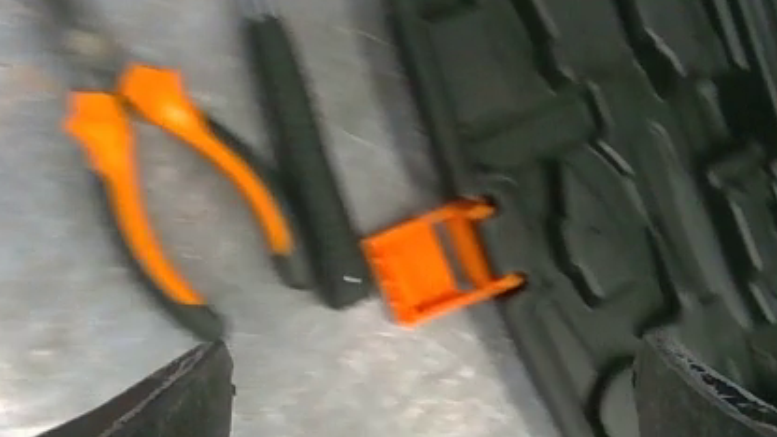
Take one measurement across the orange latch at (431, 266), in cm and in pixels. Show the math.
Real size: about 4.2 cm
Edge pixels: (379, 288), (481, 246)
Apparent size = sqrt((481 - 379)^2 + (288 - 246)^2) = 110 px
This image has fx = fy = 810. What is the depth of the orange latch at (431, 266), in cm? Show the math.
Distance from the camera = focal length * real size / apparent size = 810 * 4.2 / 110 = 30.9 cm
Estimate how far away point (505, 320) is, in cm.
30.6
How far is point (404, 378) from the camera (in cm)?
31.6
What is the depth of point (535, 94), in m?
0.31
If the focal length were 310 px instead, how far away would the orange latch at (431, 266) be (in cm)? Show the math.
Distance from the camera = focal length * real size / apparent size = 310 * 4.2 / 110 = 11.8 cm
